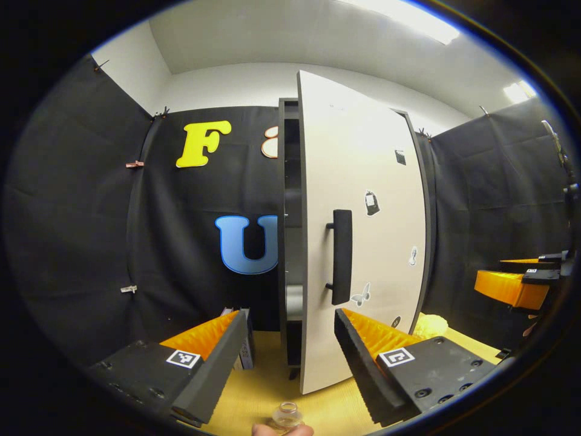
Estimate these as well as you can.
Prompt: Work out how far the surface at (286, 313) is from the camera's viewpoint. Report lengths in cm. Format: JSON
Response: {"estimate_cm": 39.3}

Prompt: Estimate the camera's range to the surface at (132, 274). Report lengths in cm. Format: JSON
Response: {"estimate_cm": 67.4}

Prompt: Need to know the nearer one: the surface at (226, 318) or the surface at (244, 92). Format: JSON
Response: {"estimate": "surface at (226, 318)"}

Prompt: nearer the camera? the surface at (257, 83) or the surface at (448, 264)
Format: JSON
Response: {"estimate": "surface at (448, 264)"}

